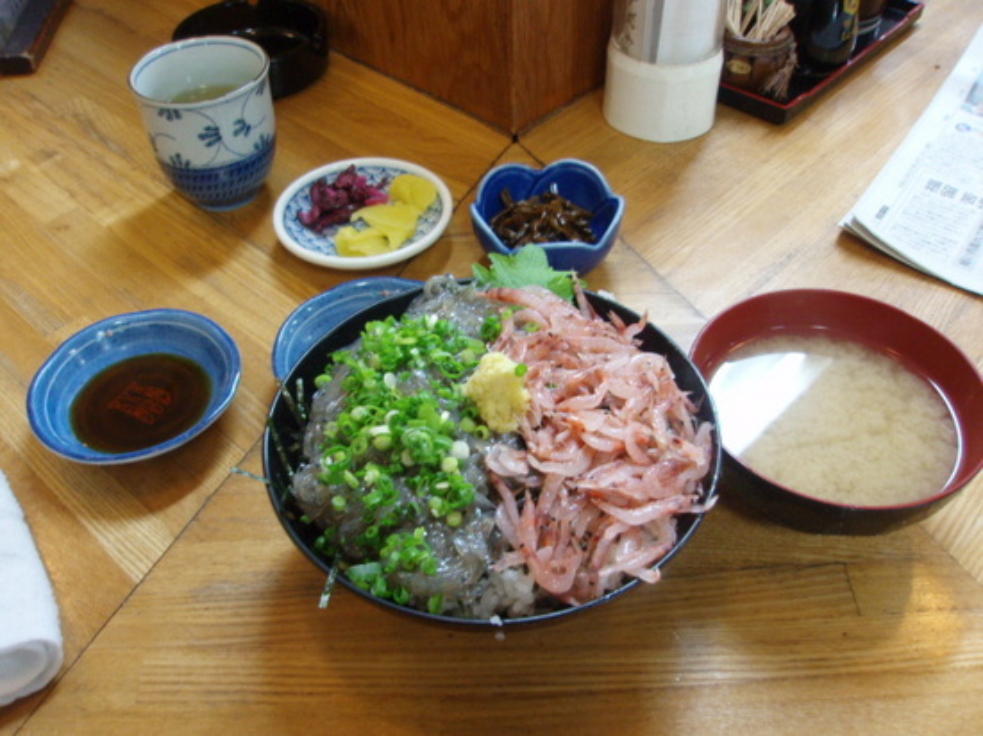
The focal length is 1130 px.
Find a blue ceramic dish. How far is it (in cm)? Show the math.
Location: (115, 351)
Edge pixels: (27, 411), (231, 338)
Span in pixels = sqrt((231 - 27)^2 + (411 - 338)^2) = 217 px
Actual span ≈ 9.6 cm
Depth = focal length * actual span / span in pixels = 1130 * 9.6 / 217 = 50.0 cm
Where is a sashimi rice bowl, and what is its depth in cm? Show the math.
Location: (494, 449)
Edge pixels: (265, 456), (719, 445)
Span in pixels = sqrt((719 - 265)^2 + (456 - 445)^2) = 454 px
Actual span ≈ 15.9 cm
Depth = focal length * actual span / span in pixels = 1130 * 15.9 / 454 = 39.6 cm
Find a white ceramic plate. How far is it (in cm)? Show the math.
Location: (326, 238)
Edge pixels: (274, 225), (453, 206)
Span in pixels = sqrt((453 - 274)^2 + (225 - 206)^2) = 180 px
Actual span ≈ 9.3 cm
Depth = focal length * actual span / span in pixels = 1130 * 9.3 / 180 = 58.4 cm
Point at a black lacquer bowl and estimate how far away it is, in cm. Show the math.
Location: (349, 334)
Edge pixels: (263, 445), (717, 442)
Span in pixels = sqrt((717 - 263)^2 + (445 - 442)^2) = 454 px
Actual span ≈ 17.0 cm
Depth = focal length * actual span / span in pixels = 1130 * 17.0 / 454 = 42.3 cm
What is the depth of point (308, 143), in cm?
65.0
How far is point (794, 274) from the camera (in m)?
0.545
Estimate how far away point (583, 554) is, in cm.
38.4
